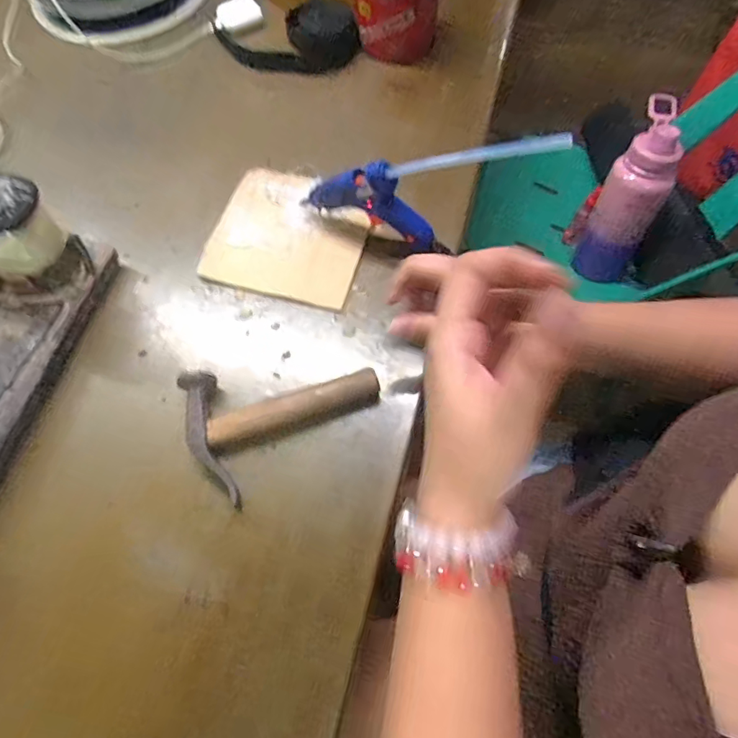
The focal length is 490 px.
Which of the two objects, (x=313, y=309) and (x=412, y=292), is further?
(x=313, y=309)

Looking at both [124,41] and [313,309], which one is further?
[124,41]

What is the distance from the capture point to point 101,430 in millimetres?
441

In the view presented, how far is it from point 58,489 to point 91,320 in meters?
0.166

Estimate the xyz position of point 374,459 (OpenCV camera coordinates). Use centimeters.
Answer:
(0.5, 7.9, 42.8)

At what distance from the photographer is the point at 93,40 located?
0.659 meters

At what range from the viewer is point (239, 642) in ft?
1.250

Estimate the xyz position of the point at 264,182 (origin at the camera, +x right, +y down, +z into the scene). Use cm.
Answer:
(-12.0, -21.3, 56.3)

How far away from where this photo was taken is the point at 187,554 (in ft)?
1.329

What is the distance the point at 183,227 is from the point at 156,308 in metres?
0.315

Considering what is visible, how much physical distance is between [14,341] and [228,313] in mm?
193

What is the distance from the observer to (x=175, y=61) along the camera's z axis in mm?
709

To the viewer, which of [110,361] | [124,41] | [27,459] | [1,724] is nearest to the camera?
[1,724]

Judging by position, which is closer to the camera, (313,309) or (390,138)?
(313,309)

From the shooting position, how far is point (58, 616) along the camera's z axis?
1.245 ft

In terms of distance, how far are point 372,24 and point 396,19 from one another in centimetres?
3.3

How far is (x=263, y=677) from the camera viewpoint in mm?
371

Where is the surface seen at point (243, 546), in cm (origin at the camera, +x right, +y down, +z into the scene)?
(-10.4, 14.7, 40.9)

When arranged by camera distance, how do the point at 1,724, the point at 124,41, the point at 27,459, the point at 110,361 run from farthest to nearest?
the point at 124,41 → the point at 110,361 → the point at 27,459 → the point at 1,724

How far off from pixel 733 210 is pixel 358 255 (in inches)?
24.95

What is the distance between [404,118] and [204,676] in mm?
723

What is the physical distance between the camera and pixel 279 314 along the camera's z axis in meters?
0.496

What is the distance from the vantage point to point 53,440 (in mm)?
434
